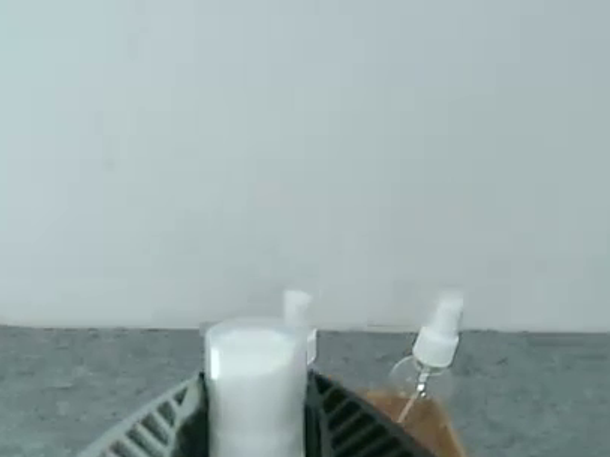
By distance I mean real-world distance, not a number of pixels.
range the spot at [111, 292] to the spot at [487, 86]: 377 mm.
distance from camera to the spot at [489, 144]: 599 mm.
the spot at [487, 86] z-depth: 564 mm.
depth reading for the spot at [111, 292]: 631 mm.
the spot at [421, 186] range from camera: 626 mm.
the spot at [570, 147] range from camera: 606 mm.
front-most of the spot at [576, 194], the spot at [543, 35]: The spot at [543, 35].
